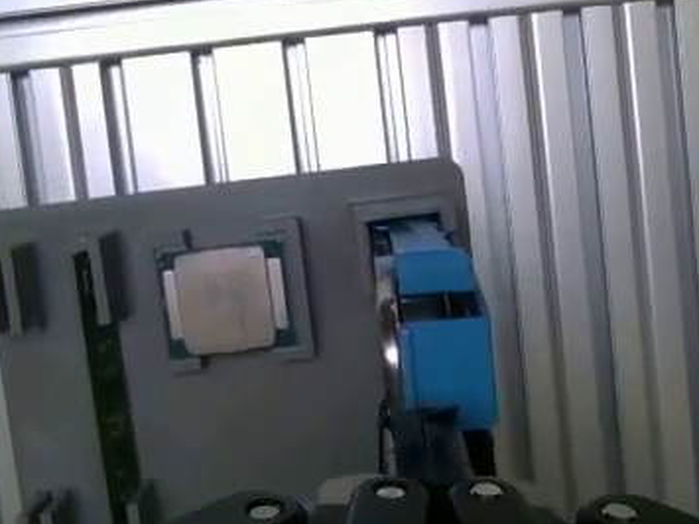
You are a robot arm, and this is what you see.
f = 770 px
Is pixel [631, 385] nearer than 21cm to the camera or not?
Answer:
No.
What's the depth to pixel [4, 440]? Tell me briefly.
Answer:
In this image, the depth of pixel [4, 440] is roughly 34.8cm.
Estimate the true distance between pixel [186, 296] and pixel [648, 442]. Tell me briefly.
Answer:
As the crow flies, pixel [186, 296] to pixel [648, 442] is 21.0cm.
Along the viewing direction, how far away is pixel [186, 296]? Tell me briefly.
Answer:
The camera's distance to pixel [186, 296] comes out to 31.6cm.
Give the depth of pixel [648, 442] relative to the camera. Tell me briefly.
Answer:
The distance between the lens and pixel [648, 442] is 34.2cm.
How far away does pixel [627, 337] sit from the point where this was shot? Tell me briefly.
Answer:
The distance from the camera to pixel [627, 337] is 33.6cm.
